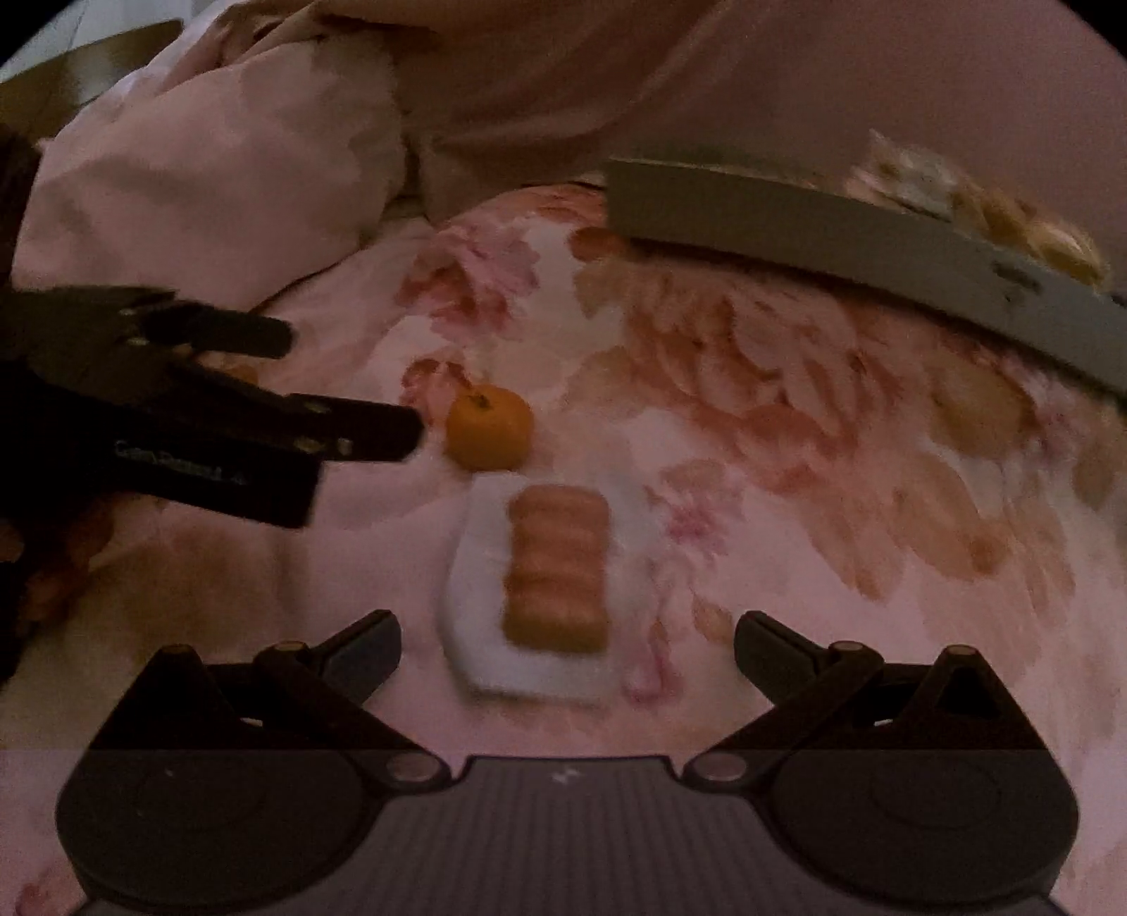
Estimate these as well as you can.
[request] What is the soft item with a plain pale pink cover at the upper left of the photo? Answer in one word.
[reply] Pillow
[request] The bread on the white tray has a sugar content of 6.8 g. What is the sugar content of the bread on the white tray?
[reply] 6.8 g
[request] What depth does the camera see the orange at (x=488, y=425) at?
[reply] ~0.201 meters.
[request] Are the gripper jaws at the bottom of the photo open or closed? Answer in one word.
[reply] Open
[request] Before I do anything, I need to know how wide the orange at (x=488, y=425) is.
[reply] ~0.036 meters.
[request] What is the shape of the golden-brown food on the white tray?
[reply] It is a rectangular block with rounded ridges across its top.
